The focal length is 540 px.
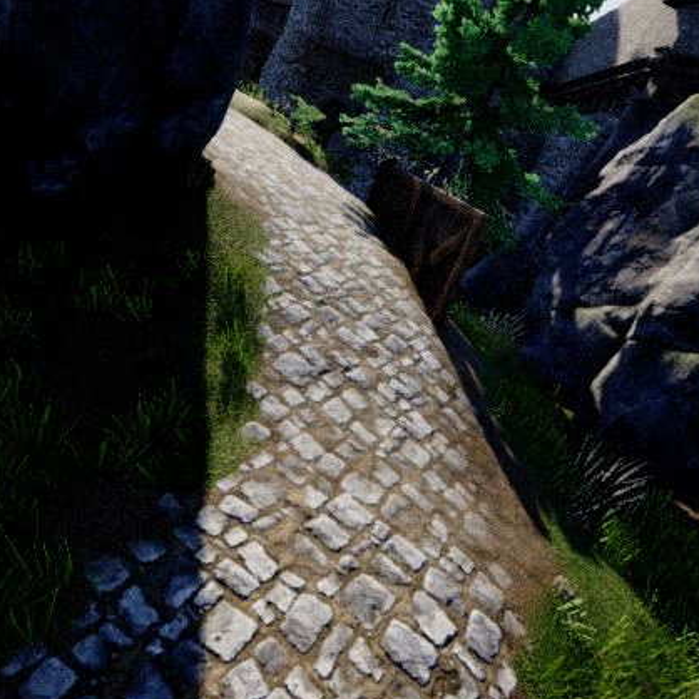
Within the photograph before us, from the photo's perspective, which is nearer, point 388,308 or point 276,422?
point 276,422

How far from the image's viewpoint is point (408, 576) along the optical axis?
15.3ft

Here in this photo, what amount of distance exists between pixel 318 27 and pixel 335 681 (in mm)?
31914

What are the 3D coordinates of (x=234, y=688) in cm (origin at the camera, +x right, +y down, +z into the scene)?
(-74, 220, 365)

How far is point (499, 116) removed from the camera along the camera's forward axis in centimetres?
1287

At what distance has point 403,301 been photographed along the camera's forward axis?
8811 mm

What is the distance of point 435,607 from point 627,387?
7.42 m

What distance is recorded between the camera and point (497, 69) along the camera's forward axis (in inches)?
473

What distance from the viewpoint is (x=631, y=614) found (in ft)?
18.8

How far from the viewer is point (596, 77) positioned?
18.7 metres

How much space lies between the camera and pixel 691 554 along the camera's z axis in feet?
24.5

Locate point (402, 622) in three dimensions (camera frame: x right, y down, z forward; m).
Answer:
(0.42, 2.13, 4.30)

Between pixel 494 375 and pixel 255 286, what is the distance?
4773mm

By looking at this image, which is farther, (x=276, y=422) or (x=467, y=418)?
(x=467, y=418)

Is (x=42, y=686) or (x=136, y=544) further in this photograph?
(x=136, y=544)

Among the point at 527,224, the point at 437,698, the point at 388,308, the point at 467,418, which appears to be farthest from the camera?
the point at 527,224

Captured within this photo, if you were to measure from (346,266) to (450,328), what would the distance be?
87.8 inches

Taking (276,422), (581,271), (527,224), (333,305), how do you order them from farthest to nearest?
(527,224)
(581,271)
(333,305)
(276,422)

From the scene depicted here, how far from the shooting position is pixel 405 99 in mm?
13176

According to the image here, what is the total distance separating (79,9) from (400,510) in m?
5.59

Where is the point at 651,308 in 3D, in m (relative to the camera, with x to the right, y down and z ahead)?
(6.05, -0.84, 10.49)

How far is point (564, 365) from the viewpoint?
37.5ft

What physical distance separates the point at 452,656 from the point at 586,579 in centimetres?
236
